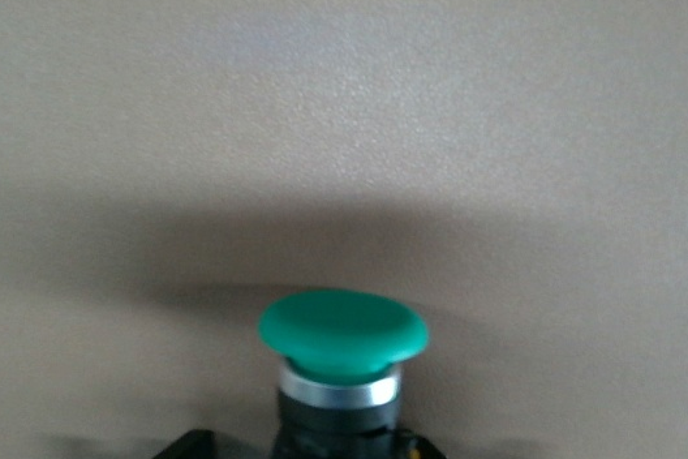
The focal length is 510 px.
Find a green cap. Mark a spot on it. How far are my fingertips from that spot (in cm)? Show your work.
Where the fingertips would meet: at (312, 447), depth ≈ 16.4 cm
Green cap: at (340, 337), depth ≈ 10.8 cm
Ahead = object depth - fingertip depth = 10.8 - 16.4 = -5.6 cm
Right of the fingertips ≈ 1.0 cm
Down from the fingertips ≈ -4.4 cm
Total distance = √(ahead² + right² + down²) = √((-5.6)² + 1.0² + (-4.4)²) = 7.2 cm
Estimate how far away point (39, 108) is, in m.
0.13
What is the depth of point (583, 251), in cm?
13.1
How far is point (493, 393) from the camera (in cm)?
13.8
